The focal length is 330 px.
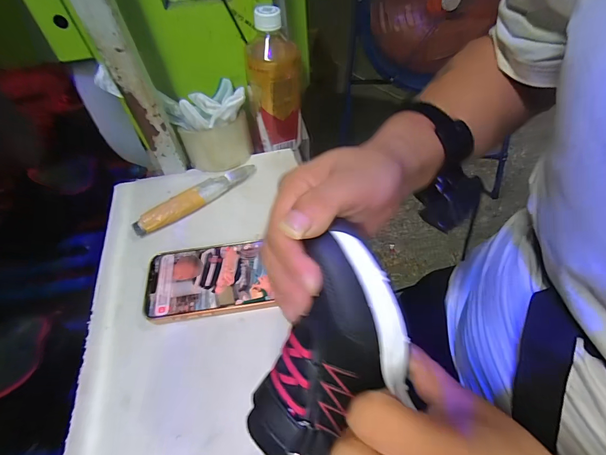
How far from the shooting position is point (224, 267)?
1.187 ft

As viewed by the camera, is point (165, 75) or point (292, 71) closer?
point (292, 71)

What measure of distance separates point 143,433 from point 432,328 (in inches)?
14.26

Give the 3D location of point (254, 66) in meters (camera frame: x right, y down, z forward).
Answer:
(-0.058, -0.193, 0.402)

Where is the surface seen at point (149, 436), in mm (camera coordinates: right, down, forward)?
(-129, 176, 281)

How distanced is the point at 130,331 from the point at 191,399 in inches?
3.84

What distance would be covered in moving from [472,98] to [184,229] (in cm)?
34.4

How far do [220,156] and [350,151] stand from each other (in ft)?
1.010

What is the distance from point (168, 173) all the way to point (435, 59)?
141.7cm

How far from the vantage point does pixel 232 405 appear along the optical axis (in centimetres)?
29.2

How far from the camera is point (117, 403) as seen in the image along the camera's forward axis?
29.7 centimetres

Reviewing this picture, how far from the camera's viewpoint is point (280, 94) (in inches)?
16.93

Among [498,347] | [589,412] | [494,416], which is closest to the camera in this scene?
[494,416]

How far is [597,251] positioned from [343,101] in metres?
2.076

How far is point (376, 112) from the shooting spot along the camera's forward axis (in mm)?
2201

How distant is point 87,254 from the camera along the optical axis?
1.580 feet

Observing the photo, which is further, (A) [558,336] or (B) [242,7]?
(B) [242,7]

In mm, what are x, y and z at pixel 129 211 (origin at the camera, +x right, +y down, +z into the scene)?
(-224, -20, 432)

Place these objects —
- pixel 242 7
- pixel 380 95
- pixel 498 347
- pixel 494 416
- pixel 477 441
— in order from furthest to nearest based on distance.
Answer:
pixel 380 95 > pixel 242 7 > pixel 498 347 > pixel 494 416 > pixel 477 441

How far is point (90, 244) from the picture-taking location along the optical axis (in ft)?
1.634

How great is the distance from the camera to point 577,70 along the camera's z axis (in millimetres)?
191

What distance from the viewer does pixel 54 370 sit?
37.8 cm
